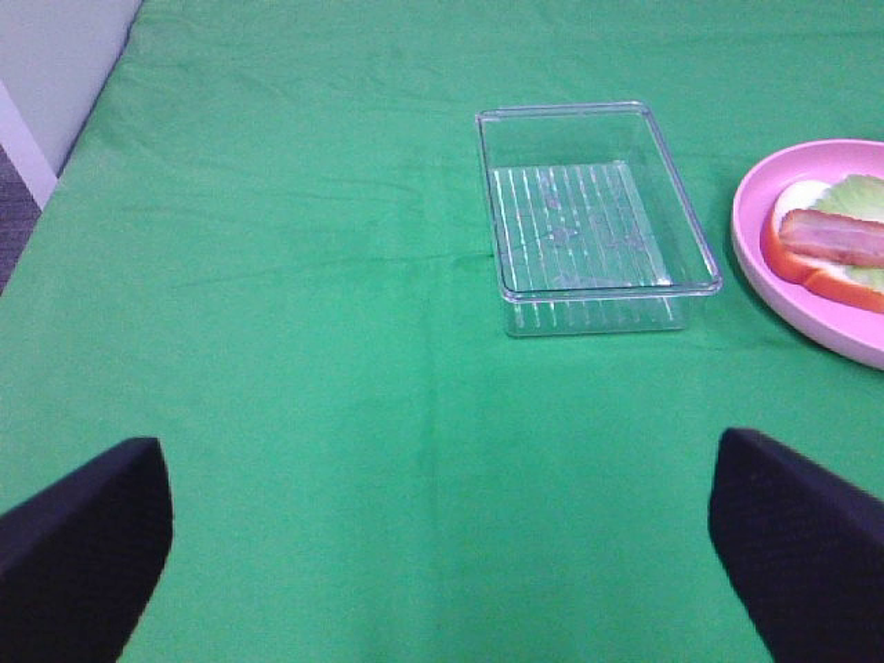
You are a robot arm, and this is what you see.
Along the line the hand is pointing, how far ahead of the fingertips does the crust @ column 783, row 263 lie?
Approximately 34cm.
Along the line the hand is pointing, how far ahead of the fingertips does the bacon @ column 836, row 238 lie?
Approximately 33cm.
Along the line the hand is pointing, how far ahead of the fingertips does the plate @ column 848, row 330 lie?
Approximately 30cm.
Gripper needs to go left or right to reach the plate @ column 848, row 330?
The answer is right.
